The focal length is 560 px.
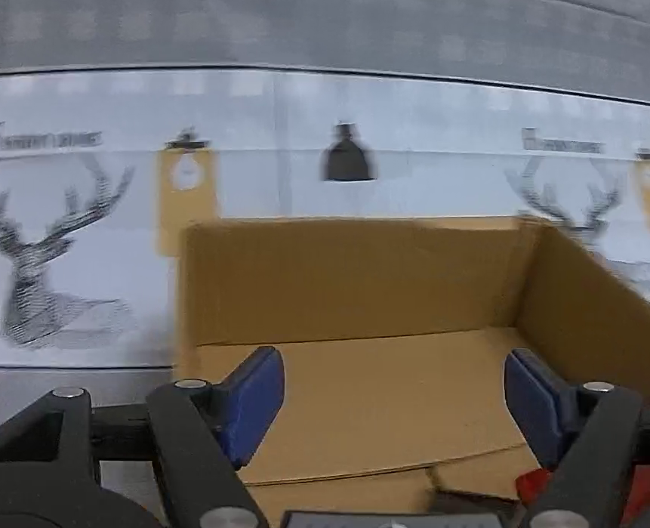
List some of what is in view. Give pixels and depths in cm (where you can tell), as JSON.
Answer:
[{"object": "red snack packet", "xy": [643, 483]}, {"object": "open brown cardboard box", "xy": [353, 278], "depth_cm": 41.8}, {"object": "white deer-print cloth", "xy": [51, 248], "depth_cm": 50.7}]

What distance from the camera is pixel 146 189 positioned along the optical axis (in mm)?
549

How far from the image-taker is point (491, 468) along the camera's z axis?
0.34m

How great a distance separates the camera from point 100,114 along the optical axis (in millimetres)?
543

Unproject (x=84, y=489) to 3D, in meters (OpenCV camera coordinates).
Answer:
(-0.033, 0.031, 0.067)

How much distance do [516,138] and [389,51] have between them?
19.7 cm

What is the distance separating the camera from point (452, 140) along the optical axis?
0.64 meters

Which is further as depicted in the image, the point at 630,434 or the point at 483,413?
the point at 483,413

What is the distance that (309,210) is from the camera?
58.9 cm

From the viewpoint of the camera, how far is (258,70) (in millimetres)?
586

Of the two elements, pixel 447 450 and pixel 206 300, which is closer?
pixel 447 450

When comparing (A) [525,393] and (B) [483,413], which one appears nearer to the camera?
(A) [525,393]

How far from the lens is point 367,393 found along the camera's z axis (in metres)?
0.40

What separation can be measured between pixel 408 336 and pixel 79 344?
280 millimetres

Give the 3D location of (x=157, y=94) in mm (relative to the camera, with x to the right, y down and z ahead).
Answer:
(-181, -174, 559)

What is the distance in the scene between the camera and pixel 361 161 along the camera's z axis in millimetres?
610

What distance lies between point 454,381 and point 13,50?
1.811ft

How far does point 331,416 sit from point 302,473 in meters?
0.06
